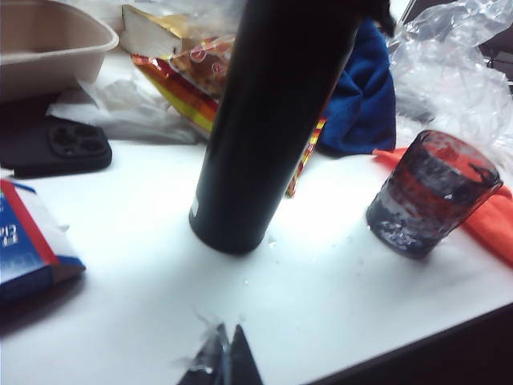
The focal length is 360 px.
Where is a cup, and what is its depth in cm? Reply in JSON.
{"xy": [442, 180], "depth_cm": 29.7}
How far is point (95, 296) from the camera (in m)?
0.223
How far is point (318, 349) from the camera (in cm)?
24.5
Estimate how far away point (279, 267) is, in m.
0.286
